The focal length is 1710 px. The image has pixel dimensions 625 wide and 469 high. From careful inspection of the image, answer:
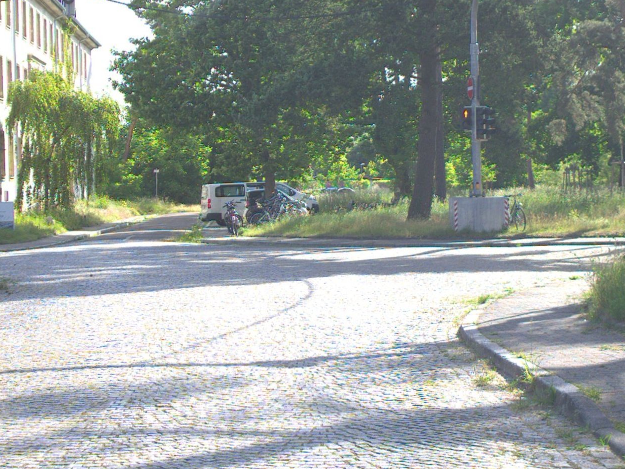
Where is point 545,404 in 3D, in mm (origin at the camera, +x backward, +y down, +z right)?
(-12133, 1188, 1639)

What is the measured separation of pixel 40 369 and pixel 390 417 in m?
4.29

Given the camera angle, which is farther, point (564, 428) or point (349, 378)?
point (349, 378)

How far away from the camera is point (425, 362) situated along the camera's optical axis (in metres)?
15.2

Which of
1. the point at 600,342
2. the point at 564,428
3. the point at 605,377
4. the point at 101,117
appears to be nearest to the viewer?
the point at 564,428

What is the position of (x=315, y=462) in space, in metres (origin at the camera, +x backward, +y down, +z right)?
(-9.51, 1.26, 0.02)

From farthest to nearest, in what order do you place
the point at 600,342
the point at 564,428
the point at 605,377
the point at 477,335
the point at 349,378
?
the point at 477,335
the point at 600,342
the point at 349,378
the point at 605,377
the point at 564,428

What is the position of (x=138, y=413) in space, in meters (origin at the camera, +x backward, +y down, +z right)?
(-11.69, 1.21, -1.19)

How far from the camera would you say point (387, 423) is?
11.2 m

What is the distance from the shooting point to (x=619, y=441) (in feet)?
33.7

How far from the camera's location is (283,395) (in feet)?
41.7

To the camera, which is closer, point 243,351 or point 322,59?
point 243,351

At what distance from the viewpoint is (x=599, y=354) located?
1452 cm

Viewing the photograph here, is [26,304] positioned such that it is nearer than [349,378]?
No

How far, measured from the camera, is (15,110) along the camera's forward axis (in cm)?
7567

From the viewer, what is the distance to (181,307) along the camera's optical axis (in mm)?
21631

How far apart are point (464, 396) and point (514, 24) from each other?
36.3m

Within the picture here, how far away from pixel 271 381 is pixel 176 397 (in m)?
1.32

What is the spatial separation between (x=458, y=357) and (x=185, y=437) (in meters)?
5.56

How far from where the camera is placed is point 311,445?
1024 cm

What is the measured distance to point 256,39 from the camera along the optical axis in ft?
215

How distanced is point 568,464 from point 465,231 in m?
35.7

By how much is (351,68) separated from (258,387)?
36.5m
